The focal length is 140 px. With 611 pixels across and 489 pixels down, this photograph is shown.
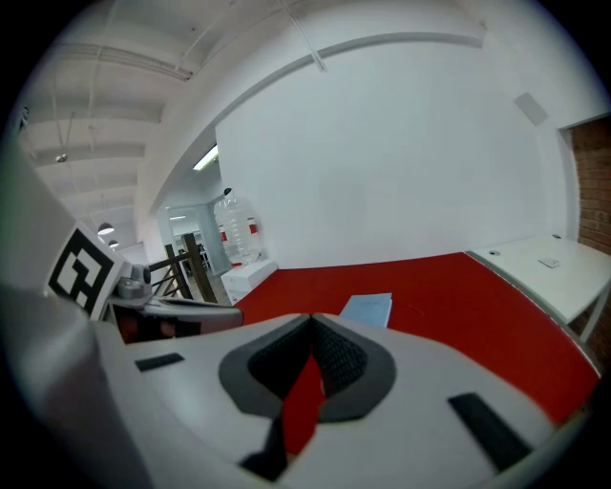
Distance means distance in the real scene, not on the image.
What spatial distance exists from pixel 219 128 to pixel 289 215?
3.575 feet

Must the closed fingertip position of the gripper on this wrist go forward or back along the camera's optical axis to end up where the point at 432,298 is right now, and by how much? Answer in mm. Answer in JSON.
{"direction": "forward", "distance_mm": 271}

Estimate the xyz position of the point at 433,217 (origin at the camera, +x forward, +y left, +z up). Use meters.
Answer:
(0.595, -0.634, 0.132)

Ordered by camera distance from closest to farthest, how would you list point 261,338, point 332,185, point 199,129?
point 261,338 → point 332,185 → point 199,129

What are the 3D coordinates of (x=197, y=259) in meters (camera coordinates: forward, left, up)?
(1.749, 1.594, -0.230)

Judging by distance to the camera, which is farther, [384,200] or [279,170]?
[279,170]

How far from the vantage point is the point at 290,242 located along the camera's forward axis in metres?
0.938

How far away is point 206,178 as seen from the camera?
3326 millimetres

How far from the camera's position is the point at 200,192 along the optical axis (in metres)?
3.494

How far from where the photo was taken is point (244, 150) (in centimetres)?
90.8

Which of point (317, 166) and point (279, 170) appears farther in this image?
point (279, 170)

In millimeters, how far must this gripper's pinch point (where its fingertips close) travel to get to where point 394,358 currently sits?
75

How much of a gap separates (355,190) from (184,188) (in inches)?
181.17

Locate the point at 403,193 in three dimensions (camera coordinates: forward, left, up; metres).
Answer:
(0.631, -0.473, 0.251)

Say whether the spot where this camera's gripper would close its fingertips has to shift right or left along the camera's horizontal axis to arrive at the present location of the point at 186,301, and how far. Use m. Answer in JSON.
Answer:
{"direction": "left", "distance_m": 0.113}

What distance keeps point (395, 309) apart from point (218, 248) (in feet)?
15.775

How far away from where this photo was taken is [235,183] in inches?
39.69

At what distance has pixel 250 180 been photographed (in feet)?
3.108

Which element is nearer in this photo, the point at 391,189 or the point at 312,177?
the point at 391,189

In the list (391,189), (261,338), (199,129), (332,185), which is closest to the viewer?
(261,338)

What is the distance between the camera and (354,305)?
0.461m

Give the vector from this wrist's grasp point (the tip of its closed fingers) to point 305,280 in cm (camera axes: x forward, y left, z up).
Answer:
(66.1, 1.1, -14.8)

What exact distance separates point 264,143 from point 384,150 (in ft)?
2.440

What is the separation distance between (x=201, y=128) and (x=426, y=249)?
2.059 metres

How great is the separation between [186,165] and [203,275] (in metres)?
1.549

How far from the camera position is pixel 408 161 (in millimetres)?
583

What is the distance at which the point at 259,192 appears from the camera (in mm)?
940
